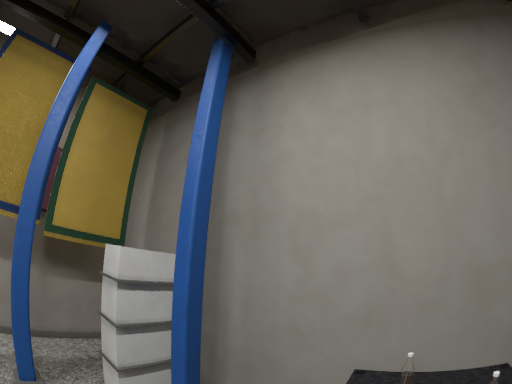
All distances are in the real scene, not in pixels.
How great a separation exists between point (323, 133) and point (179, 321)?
1855mm

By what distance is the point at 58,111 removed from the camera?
1646 millimetres

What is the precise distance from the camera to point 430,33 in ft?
4.97

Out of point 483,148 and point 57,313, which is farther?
point 57,313

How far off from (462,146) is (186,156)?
9.511ft

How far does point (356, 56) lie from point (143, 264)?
2670 mm

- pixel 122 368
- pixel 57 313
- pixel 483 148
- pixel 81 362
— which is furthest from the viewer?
pixel 57 313

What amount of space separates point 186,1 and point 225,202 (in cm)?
206.5

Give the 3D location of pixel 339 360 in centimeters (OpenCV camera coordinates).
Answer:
(59.0, 119.0, 136.2)

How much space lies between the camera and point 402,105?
5.214ft

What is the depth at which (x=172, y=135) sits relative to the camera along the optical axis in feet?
10.98

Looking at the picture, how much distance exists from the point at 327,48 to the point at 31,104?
3.38m

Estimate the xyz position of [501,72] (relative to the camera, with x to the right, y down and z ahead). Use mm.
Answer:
(2005, -976, 1073)

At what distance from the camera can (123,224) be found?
2.84 metres

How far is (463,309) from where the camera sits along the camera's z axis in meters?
1.00

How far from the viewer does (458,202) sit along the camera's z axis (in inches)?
47.57

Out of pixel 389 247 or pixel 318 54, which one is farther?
pixel 318 54

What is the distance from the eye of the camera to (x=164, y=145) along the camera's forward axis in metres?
3.40

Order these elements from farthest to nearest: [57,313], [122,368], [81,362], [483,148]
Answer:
[57,313] → [81,362] → [122,368] → [483,148]

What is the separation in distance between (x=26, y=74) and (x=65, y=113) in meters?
1.13

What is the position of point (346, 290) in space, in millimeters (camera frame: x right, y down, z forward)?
(625, 681, 1508)

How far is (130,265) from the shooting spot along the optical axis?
1.69 meters

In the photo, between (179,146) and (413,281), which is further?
(179,146)
